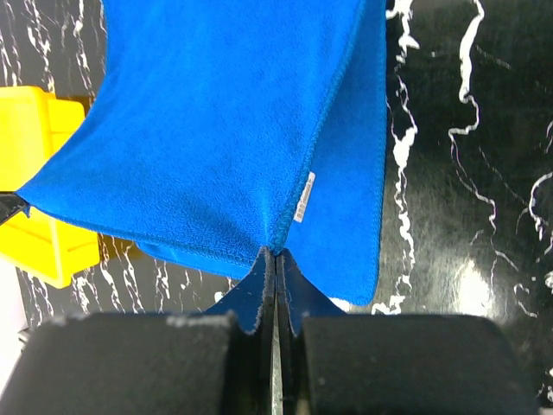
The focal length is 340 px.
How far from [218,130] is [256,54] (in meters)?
0.060

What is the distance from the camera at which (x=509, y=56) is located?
0.198 metres

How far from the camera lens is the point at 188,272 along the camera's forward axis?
387mm

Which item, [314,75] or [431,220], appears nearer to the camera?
[314,75]

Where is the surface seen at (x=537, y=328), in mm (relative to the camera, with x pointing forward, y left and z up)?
(217, -168, -76)

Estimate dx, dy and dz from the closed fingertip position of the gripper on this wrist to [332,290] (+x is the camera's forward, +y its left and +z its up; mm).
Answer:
(139, -46, -48)

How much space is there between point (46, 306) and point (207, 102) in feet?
1.936

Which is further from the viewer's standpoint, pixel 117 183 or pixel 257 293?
pixel 117 183

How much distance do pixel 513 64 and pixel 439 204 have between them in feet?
0.308

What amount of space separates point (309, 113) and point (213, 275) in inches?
8.97

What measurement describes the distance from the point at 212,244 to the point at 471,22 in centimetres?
20.3

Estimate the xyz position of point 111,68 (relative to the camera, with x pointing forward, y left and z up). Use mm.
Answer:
(334, 169, 142)

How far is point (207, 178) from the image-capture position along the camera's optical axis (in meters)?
0.205

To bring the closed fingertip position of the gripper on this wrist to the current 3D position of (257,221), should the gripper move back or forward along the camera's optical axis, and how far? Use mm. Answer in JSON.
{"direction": "forward", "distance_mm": 20}

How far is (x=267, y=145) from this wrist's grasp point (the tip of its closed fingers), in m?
0.079

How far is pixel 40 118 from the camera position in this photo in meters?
0.383

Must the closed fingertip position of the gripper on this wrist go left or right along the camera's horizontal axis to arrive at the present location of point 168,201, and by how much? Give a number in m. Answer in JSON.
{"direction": "left", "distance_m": 0.065}

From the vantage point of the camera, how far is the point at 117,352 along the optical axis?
32 millimetres

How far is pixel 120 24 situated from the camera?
0.344 m

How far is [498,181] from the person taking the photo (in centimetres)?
21.3

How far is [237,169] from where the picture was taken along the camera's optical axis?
0.201 metres

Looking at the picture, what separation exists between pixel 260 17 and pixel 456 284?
235 mm

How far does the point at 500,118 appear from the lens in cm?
20.6

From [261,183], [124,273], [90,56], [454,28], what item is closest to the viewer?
[261,183]

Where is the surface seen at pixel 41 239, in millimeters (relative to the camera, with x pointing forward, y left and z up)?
(548, 390, -47)

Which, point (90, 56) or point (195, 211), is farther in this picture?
point (90, 56)

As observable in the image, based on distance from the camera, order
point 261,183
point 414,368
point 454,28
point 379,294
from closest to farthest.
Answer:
point 414,368 < point 261,183 < point 454,28 < point 379,294
